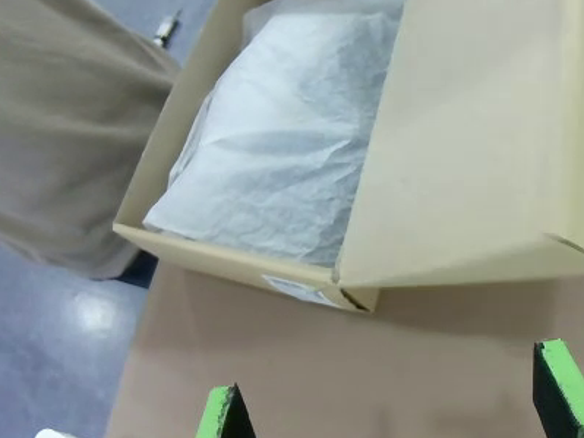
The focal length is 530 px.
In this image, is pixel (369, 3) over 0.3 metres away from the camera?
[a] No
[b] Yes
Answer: [b] Yes
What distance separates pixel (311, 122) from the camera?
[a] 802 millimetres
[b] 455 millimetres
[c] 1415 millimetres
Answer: [b] 455 millimetres
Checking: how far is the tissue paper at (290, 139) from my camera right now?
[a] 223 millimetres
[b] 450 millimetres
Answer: [b] 450 millimetres
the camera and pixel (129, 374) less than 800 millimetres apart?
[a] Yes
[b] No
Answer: [a] Yes
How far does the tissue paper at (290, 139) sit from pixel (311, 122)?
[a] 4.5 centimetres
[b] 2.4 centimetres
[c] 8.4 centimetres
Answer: [b] 2.4 centimetres
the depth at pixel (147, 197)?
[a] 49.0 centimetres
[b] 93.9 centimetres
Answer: [a] 49.0 centimetres
